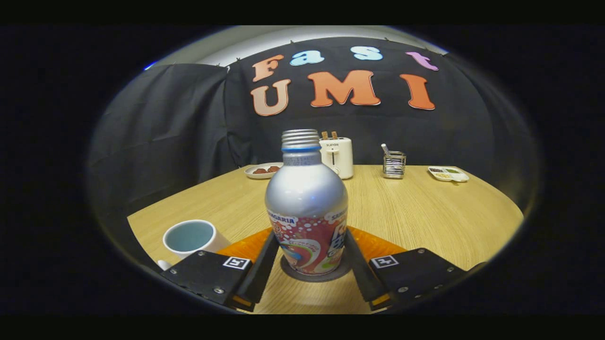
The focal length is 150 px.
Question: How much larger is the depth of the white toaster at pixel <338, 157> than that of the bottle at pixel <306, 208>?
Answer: Approx. 18.0 inches.

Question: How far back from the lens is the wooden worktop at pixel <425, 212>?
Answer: Approx. 10.0 inches.

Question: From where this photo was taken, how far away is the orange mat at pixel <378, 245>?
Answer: Approx. 3.9 inches.

